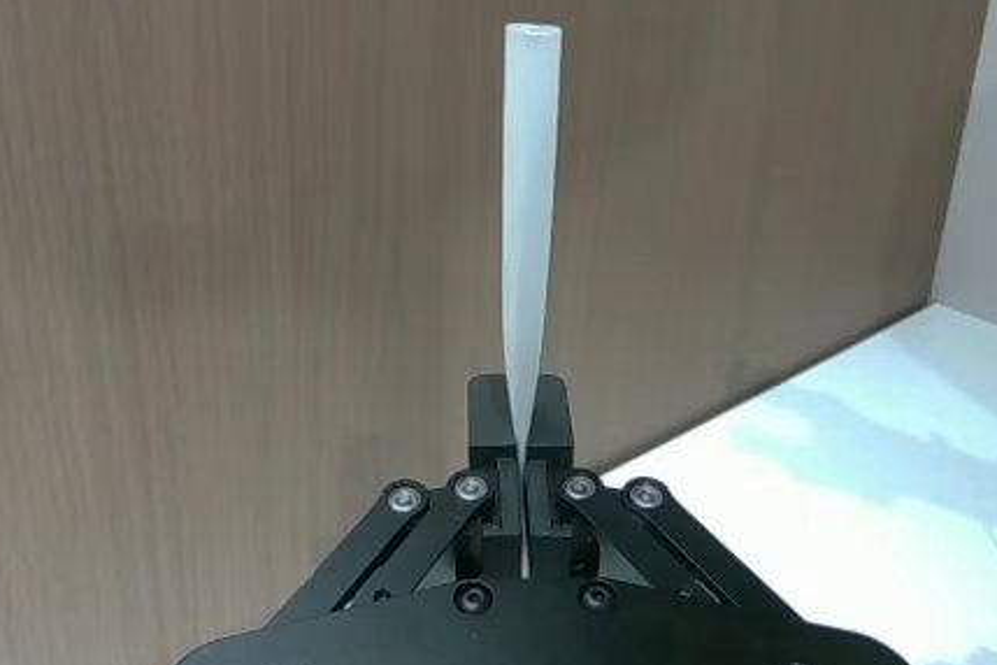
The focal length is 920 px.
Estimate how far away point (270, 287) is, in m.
0.367
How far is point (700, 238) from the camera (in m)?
0.548
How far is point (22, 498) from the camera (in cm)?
32.5
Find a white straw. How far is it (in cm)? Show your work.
Position in the image: (531, 224)
Edges: (520, 447), (534, 24)
Size in the image = sqrt((534 - 520)^2 + (447 - 24)^2) = 423 px
Real size ≈ 7.3 cm
Depth = focal length * real size / size in the image = 920 * 7.3 / 423 = 15.9 cm
